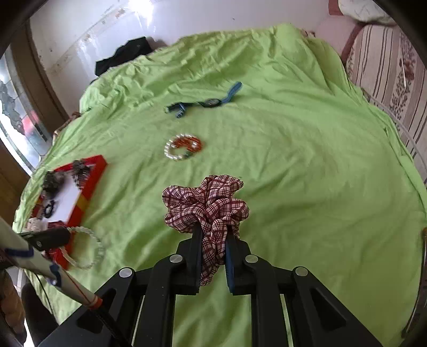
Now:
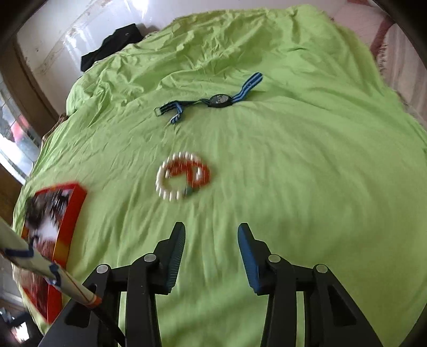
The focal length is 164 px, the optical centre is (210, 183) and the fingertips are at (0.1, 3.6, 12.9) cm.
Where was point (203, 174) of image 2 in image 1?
[197, 145]
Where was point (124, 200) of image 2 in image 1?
[140, 164]
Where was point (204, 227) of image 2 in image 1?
[196, 171]
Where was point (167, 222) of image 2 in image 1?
[172, 171]
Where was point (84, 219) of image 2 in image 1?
[104, 179]
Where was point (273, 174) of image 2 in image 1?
[242, 142]
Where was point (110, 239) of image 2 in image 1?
[127, 188]
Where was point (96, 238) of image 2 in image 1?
[116, 189]
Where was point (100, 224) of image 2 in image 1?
[120, 180]
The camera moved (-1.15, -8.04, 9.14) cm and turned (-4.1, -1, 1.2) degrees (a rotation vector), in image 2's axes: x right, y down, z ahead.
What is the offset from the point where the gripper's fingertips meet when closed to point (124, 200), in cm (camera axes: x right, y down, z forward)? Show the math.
Match in image 1: (140, 164)
Lens distortion: too large to triangulate
Depth by eye ≈ 20.2 cm
Right of the camera ≈ -11.9 cm
Down from the camera ≈ 2.2 cm
From the fingertips = (right, down, depth) - fingertips = (-11.9, 2.2, 20.2) - (0.1, 3.6, 12.9) = (-12.0, -1.4, 7.3) cm
If I closed now, would that point be between the fingertips? no
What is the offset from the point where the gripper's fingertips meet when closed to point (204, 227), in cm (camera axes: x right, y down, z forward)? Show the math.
Match in image 1: (196, 171)
Lens distortion: small
Corrected for the turn = (196, 171) rotated by (4.1, 1, -1.2) degrees = (198, 159)
Disparity in y = 159 - 227 = -68 px
Pixels from centre = 159 - 183 = -24 px
Depth = (focal length × move down - pixels from centre × move ahead) / disparity = (164 × (-8.04) - (-24) × 9.14) / (-68) = (-1318.56 - (-219.36)) / (-68) = -1099.2 / (-68) = 16.2 cm
Right of the camera = (x - centre x) × depth / focal length = (204 - 210) × 16.2 / 164 = -0.6 cm
Down from the camera = (y - centre y) × depth / focal length = (227 - 183) × 16.2 / 164 = 4.3 cm
From the fingertips = (right, down, depth) - fingertips = (-0.6, 4.3, 16.2) - (0.1, 3.6, 12.9) = (-0.7, 0.7, 3.3) cm
If I closed now, would that point be between the fingertips? no
